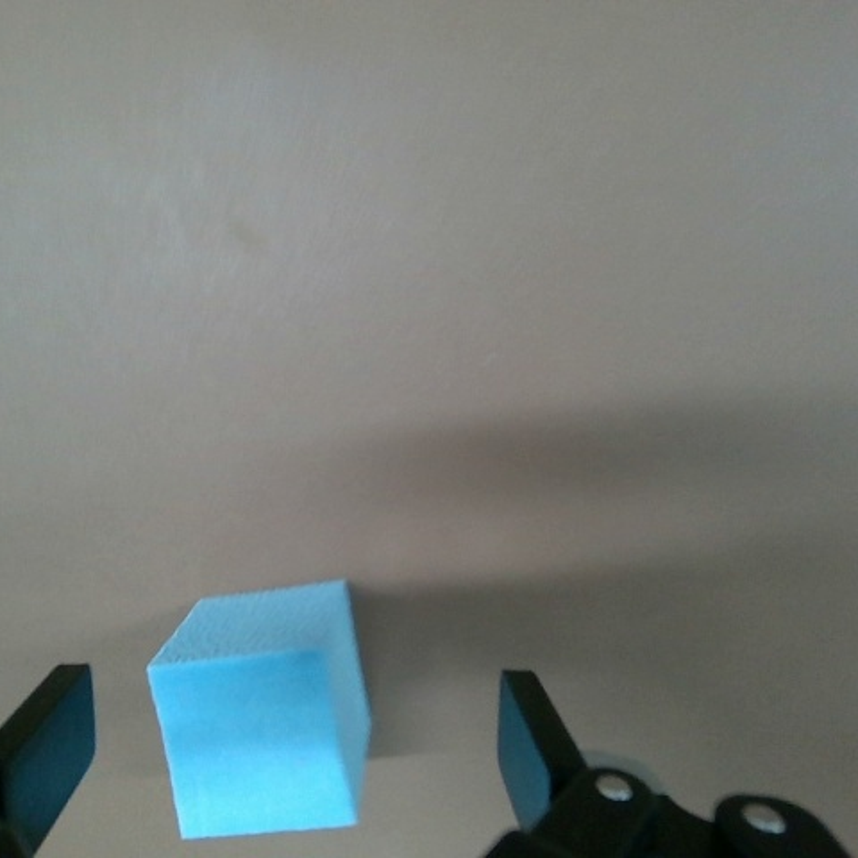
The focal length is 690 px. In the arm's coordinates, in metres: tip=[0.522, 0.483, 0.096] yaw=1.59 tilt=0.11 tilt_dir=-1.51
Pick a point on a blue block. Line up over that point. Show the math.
Blue block: pixel (265, 733)
Spot straight below the gripper: (348, 554)
Error right in the picture ≈ -0.019 m
Error up in the picture ≈ -0.039 m
Picture right, in the arm's axes = (cos(yaw), sin(yaw)) = (cos(1.59), sin(1.59)) = (-0.019, 1.000)
Picture up, in the arm's axes = (-sin(yaw), cos(yaw)) = (-1.000, -0.019)
Move = error right × picture right + error up × picture up = -0.019 × (-0.019, 1.000) + (-0.039) × (-1.000, -0.019) = (0.039, -0.018) m
Target = tip + move = (0.522, 0.483) + (0.039, -0.018) = (0.561, 0.465) m
Distance to move = √(0.039² + (-0.018)²) = 0.043 m
Already lined up (within 0.02 m)? 0.043 ≥ 0.02, so no
